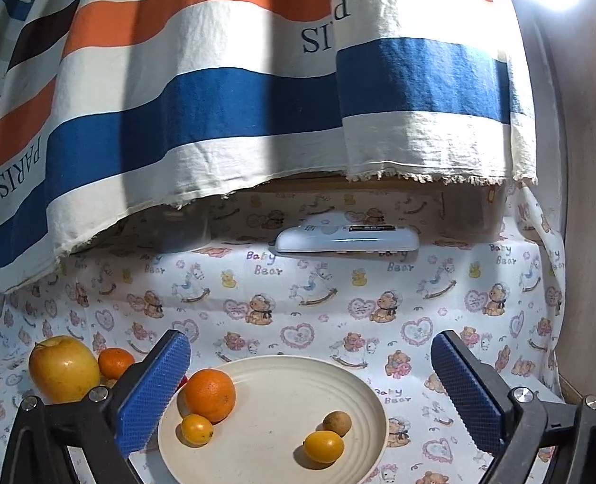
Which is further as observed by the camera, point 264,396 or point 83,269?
point 83,269

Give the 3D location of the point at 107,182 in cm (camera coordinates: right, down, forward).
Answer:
(-17.8, -5.6, 22.6)

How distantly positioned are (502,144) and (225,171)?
23.7cm

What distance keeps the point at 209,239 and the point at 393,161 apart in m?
0.23

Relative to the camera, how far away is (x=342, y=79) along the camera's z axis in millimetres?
222

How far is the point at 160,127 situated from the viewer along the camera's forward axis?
229mm

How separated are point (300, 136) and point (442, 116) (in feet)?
0.51

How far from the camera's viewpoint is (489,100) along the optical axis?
18.1 centimetres

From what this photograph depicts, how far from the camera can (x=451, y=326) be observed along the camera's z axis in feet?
0.89

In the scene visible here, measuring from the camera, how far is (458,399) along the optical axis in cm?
7.3

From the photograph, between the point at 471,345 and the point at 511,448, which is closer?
the point at 511,448

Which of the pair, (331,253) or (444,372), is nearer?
(444,372)

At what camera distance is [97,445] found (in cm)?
4.2

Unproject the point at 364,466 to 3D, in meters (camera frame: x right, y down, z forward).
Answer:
(0.047, 0.165, 0.163)

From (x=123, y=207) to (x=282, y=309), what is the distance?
0.626 feet

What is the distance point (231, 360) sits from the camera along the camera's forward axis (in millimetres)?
307

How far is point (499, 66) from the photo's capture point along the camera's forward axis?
0.574 feet

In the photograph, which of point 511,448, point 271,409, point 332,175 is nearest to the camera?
point 511,448

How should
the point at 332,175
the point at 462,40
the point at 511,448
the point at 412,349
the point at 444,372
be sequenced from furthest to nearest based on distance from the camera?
the point at 332,175 → the point at 412,349 → the point at 462,40 → the point at 444,372 → the point at 511,448

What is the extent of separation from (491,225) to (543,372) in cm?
20.4

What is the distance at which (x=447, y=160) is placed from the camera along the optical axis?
0.20 metres

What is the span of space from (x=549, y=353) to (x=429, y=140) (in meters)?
0.29

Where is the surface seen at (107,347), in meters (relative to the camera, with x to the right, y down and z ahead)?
(-0.264, 0.142, 0.319)
